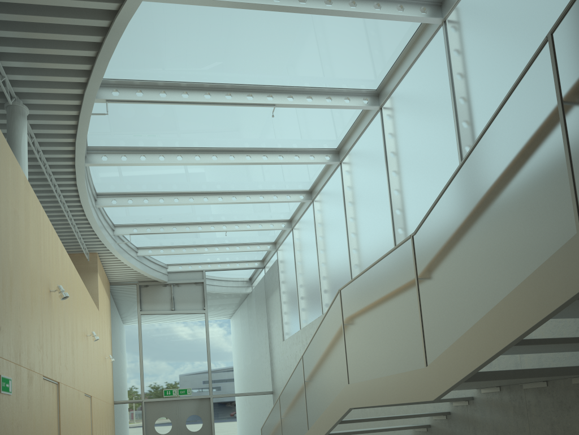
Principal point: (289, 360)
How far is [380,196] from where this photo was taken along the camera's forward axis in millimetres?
7513

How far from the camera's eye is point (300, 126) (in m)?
7.96

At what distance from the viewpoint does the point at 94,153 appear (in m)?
7.84

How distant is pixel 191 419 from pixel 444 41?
11.4 meters

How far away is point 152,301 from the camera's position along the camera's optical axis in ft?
47.7

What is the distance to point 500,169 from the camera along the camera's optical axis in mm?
2681

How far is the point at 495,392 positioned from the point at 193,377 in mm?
10710

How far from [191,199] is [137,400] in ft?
20.9

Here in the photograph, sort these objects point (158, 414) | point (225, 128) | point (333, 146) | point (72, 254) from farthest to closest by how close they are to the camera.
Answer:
1. point (158, 414)
2. point (72, 254)
3. point (333, 146)
4. point (225, 128)

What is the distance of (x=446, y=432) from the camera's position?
6.00 m

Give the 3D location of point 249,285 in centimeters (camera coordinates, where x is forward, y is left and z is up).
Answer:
(1534, 129, 243)

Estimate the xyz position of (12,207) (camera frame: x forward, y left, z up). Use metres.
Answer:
(4.55, 2.63, 1.46)

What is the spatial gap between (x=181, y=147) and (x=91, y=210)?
2152 mm

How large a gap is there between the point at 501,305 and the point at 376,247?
17.3ft

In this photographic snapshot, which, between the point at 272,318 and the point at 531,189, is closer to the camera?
the point at 531,189

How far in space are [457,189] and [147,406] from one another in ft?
40.9

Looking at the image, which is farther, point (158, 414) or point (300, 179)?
point (158, 414)

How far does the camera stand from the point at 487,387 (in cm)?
492

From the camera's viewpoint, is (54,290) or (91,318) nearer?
(54,290)

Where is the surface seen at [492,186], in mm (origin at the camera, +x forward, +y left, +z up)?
(2748, -1160, 999)

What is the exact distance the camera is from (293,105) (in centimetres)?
697

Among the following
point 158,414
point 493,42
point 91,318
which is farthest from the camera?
point 158,414

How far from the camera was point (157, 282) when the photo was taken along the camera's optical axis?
574 inches
